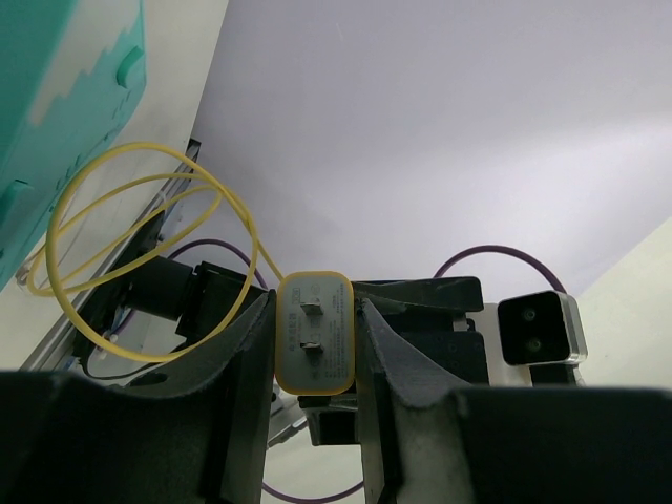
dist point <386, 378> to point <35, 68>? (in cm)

9 cm

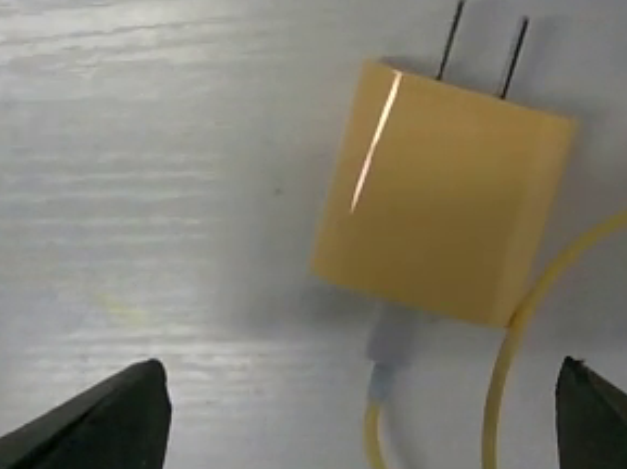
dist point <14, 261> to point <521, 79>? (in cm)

12 cm

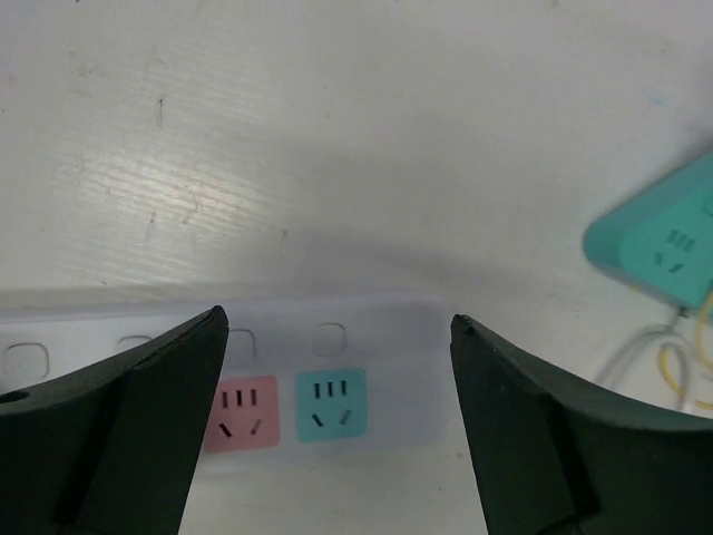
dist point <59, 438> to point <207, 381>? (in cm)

7 cm

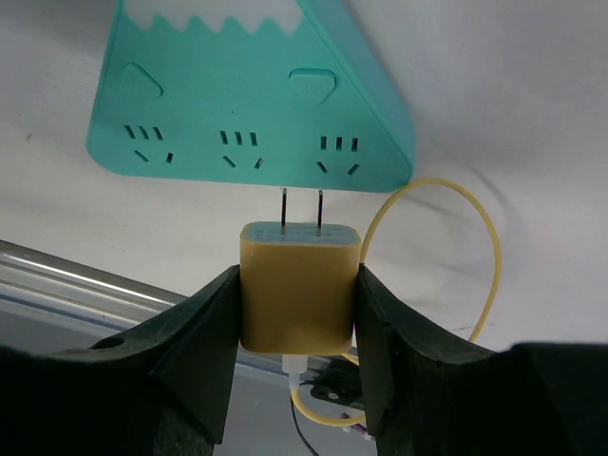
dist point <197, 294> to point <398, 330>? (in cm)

6 cm

